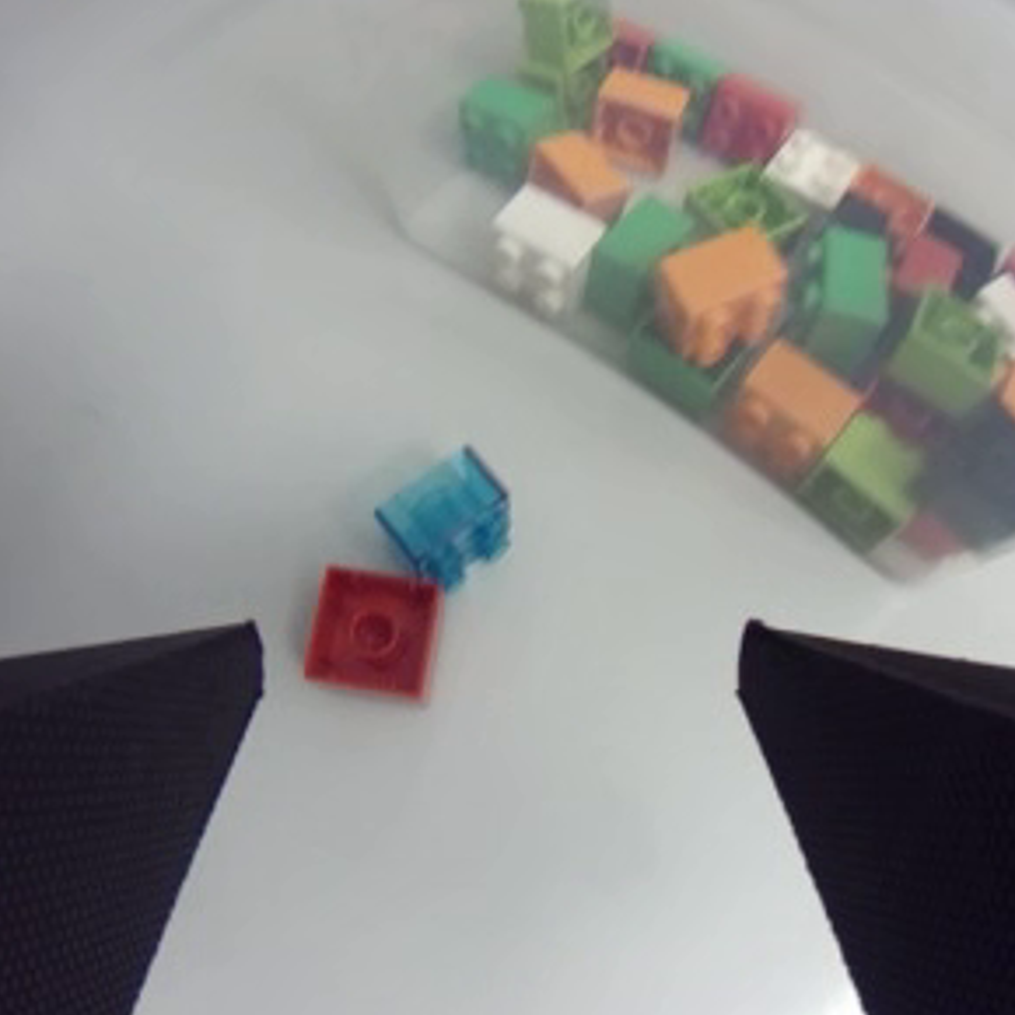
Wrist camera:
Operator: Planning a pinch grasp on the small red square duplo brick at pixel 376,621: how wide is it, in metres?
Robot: 0.033
